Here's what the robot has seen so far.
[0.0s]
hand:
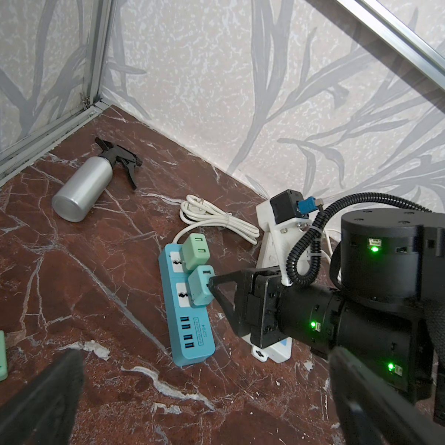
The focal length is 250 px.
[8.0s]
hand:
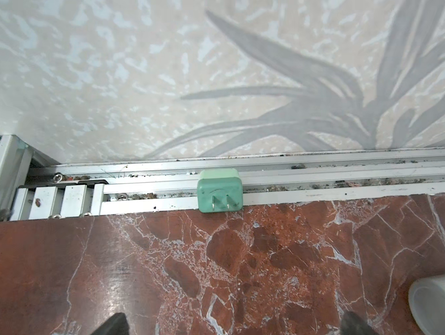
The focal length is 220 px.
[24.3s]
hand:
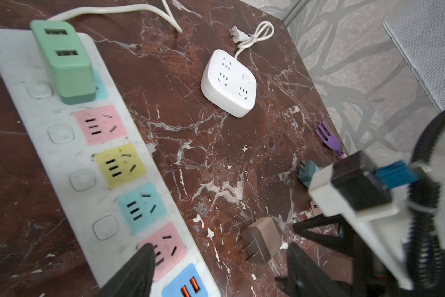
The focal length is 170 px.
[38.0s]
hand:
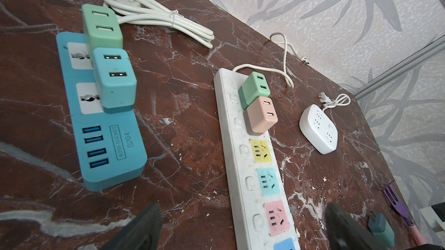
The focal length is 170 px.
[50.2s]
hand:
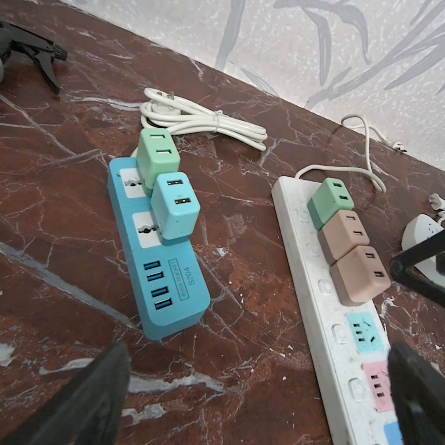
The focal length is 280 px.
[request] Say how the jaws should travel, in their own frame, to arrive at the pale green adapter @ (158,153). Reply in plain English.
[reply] That's 8.2 cm to the left, 1.5 cm up and 16.7 cm forward.
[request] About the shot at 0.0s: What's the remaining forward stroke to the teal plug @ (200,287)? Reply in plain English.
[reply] Looks like 19.7 cm.
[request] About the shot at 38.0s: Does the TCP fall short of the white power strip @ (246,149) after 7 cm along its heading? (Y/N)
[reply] Y
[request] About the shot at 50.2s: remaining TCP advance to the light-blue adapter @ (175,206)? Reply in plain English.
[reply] Roughly 12.7 cm.
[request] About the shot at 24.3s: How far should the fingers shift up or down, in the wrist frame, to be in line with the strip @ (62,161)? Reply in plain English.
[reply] That's 1.9 cm up, gripper frame.
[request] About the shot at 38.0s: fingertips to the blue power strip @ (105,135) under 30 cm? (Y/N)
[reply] Y
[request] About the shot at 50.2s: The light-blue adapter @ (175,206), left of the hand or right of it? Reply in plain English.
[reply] Left.
